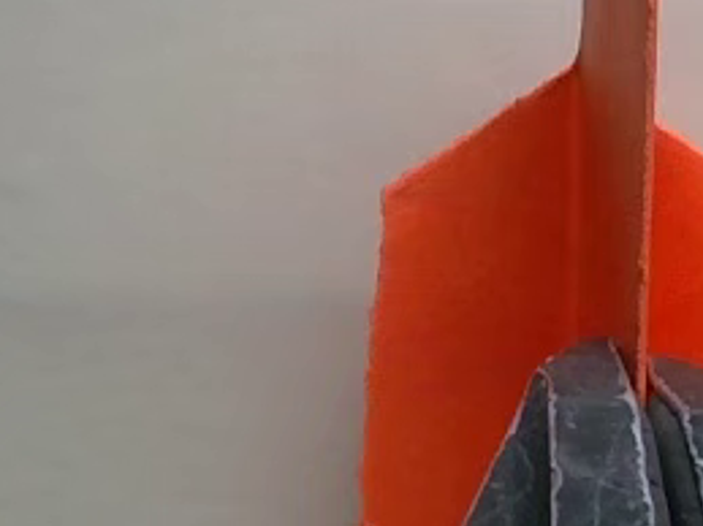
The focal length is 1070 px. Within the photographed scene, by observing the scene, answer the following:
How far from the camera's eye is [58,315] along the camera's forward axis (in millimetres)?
134

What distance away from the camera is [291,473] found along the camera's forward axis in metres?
0.125

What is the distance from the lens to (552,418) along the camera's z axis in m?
0.074

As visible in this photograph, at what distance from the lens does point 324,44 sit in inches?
5.49

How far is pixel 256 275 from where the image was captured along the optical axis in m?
0.132

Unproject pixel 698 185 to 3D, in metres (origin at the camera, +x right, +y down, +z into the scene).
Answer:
(0.043, -0.010, 0.127)

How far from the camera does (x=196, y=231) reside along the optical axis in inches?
5.30

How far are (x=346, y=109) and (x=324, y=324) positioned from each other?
0.090 feet

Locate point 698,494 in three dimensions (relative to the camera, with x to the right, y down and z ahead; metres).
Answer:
(0.022, 0.015, 0.066)

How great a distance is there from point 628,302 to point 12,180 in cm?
8.1

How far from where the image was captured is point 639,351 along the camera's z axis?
0.087 m

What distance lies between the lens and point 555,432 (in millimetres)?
72

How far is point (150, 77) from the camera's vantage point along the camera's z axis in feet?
0.466

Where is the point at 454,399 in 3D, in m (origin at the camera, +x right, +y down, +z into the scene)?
(0.012, 0.016, 0.122)
